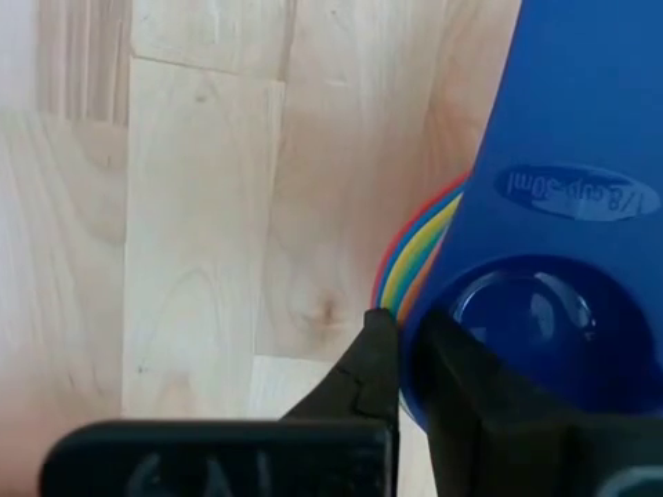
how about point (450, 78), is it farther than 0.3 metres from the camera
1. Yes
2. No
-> 2
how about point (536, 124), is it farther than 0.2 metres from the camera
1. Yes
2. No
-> 2
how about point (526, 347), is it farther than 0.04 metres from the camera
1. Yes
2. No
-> 1
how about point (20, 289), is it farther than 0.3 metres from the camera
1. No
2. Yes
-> 1
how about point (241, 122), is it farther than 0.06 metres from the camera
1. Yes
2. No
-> 1
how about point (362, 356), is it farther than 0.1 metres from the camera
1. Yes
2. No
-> 2
